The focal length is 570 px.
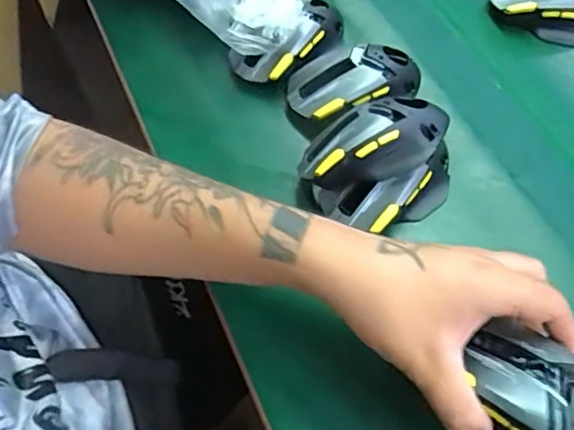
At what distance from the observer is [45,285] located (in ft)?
1.692

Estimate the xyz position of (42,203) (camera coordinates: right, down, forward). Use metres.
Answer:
(-0.150, -0.010, 0.370)

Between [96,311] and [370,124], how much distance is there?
0.322 m

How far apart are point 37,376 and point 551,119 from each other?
0.434 m

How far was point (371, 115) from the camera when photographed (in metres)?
0.417

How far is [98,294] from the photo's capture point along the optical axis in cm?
56.6

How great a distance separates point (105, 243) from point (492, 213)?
28.3cm

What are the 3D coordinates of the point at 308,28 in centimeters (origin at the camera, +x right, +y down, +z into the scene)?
(2.0, -16.7, 49.1)

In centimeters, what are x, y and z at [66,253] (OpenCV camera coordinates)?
(-14.3, 2.2, 39.7)

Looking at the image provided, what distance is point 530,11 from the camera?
50.3 centimetres

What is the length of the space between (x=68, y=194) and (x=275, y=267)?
0.138 meters

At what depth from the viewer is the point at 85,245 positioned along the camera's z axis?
38.4 centimetres

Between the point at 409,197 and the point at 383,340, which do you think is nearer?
the point at 383,340

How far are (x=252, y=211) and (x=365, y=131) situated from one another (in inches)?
4.42

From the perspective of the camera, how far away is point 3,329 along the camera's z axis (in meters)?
0.390

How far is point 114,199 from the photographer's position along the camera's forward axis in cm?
36.1

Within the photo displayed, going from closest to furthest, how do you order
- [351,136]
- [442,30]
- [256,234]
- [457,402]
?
[457,402] < [256,234] < [351,136] < [442,30]

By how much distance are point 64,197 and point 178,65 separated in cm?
20.8

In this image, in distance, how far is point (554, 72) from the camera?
19.87 inches

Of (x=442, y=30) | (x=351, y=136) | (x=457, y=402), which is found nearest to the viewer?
(x=457, y=402)

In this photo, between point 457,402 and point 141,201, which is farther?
point 141,201

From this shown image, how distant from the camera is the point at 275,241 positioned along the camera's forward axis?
0.333 meters

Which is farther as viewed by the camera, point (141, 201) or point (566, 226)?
point (566, 226)
